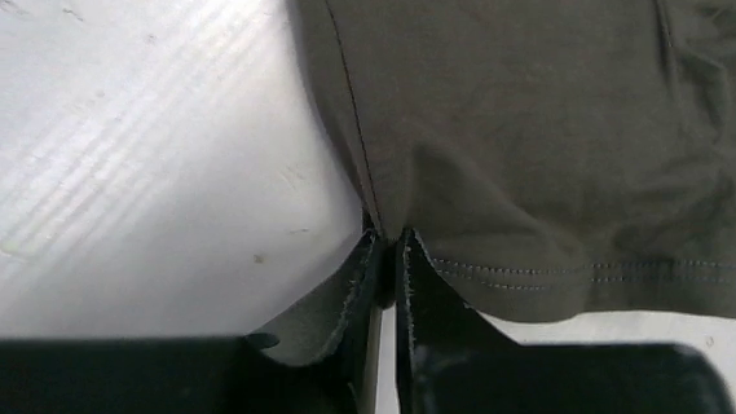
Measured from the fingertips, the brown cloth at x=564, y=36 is 0.09 m away.
